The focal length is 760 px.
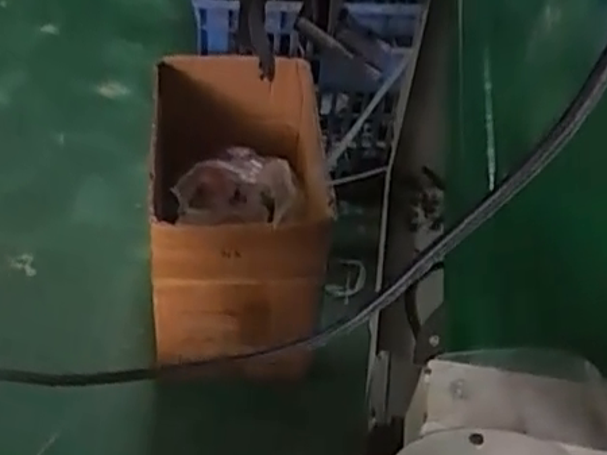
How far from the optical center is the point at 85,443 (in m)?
1.127

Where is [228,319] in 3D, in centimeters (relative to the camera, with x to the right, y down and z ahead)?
(-11.5, 14.1, 116.6)

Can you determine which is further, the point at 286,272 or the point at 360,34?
the point at 360,34

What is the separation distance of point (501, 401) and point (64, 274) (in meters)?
1.286

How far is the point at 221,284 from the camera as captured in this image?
3.635 feet

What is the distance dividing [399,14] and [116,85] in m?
0.798

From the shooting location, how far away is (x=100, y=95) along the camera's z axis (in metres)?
2.032

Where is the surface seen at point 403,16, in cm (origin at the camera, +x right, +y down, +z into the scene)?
(19.5, -41.3, 154.3)

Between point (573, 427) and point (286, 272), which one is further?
point (286, 272)

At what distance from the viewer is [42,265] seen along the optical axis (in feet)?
5.008

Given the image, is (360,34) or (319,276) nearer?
(319,276)

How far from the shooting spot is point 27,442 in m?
1.139

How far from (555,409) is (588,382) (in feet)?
0.077

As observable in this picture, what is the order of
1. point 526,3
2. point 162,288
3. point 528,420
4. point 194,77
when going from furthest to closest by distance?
point 194,77 > point 162,288 > point 526,3 > point 528,420

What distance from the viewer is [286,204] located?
1303 mm

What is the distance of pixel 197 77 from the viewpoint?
4.322 ft

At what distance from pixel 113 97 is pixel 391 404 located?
1.526 metres

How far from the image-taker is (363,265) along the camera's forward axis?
4.601 ft

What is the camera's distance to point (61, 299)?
1516 millimetres

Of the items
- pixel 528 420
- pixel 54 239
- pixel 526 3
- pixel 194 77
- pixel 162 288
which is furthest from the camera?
pixel 54 239

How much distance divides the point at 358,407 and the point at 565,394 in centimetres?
86.0

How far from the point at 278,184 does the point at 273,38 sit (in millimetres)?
440

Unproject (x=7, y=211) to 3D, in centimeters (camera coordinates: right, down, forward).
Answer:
(-63.4, -3.6, 159.4)
